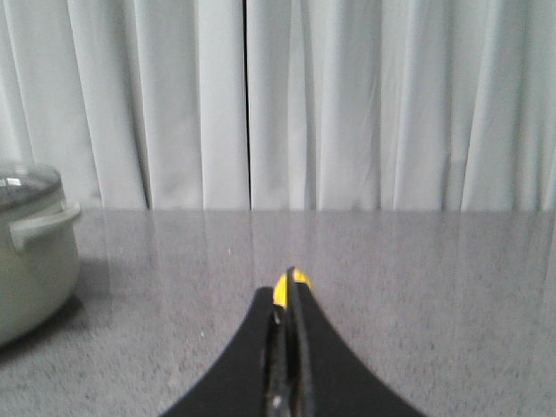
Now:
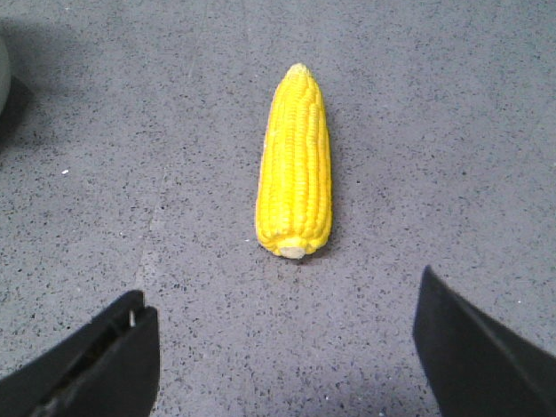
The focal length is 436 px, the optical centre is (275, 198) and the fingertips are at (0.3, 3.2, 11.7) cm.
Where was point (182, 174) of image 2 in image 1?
[198, 348]
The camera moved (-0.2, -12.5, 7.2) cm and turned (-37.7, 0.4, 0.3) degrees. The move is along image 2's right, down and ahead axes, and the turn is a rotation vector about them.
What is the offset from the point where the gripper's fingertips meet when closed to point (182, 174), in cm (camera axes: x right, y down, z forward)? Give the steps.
Same point in image 1: (198, 348)
Lens distortion: small
Without the rotation = (198, 348) rotated by (37.7, -0.4, -0.3) degrees = (195, 51)
Disparity in y = 51 − 174 = -123 px
Pixels from centre = 51 − 198 = -147 px
Depth = (focal length × move down − pixels from centre × move ahead) / disparity = (436 × (-12.5) − (-147) × 7.2) / (-123) = (-5450 − (-1058.4)) / (-123) = -4391.6 / (-123) = 35.7 cm
Right of the camera = (x − centre x) × depth / focal length = (182 − 275) × 35.7 / 436 = -7.6 cm
Down from the camera = (y − centre y) × depth / focal length = (174 − 198) × 35.7 / 436 = -2.0 cm
Offset = (right, down, depth) − fingertips = (-7.6, -2.0, 35.7) − (0.3, 3.2, 11.7) = (-7.9, -5.2, 24.0) cm
Would closing now pinch that exact spot? no
